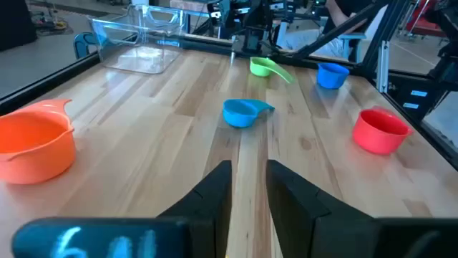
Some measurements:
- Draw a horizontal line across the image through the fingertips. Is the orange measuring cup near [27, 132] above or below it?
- above
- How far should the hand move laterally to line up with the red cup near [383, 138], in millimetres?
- 233 millimetres to the right
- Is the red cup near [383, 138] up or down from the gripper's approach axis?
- down
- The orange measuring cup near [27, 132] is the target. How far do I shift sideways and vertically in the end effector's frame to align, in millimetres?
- 263 millimetres to the left, 44 millimetres down
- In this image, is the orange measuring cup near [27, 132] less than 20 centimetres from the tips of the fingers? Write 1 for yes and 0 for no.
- 0
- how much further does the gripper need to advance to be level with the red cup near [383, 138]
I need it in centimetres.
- 24.3 centimetres
